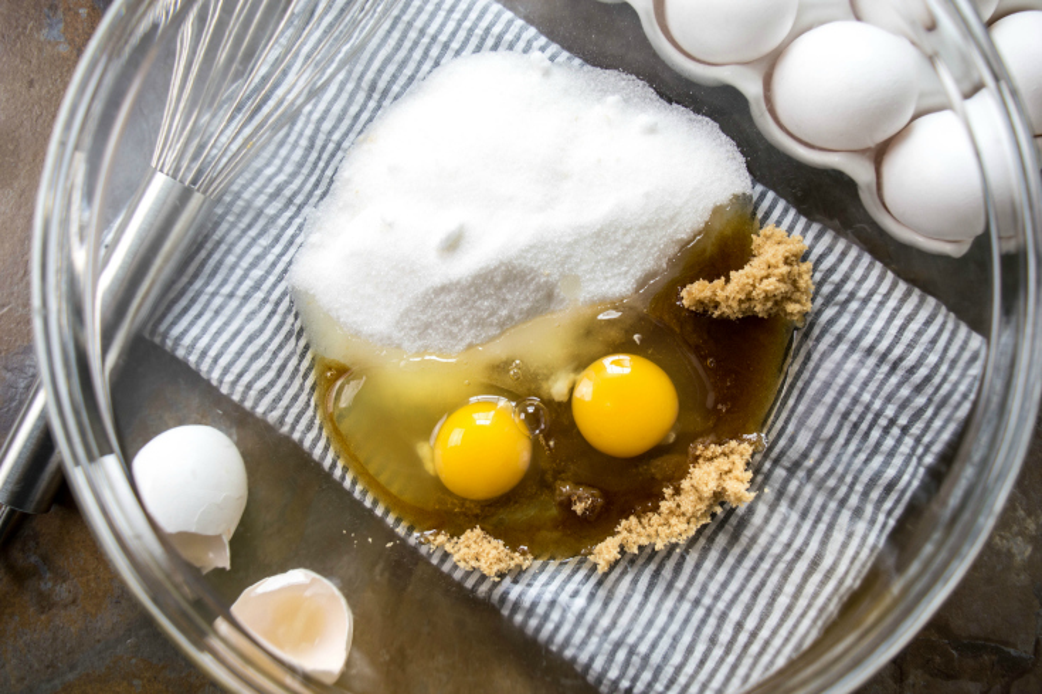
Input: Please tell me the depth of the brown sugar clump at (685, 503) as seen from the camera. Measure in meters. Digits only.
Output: 0.278
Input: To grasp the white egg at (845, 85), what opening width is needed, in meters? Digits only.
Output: 0.046
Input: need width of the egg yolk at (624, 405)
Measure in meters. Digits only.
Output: 0.035
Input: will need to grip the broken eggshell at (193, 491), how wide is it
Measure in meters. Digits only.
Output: 0.047
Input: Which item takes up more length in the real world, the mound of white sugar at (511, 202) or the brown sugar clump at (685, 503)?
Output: mound of white sugar
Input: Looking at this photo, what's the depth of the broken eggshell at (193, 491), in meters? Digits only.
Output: 0.260
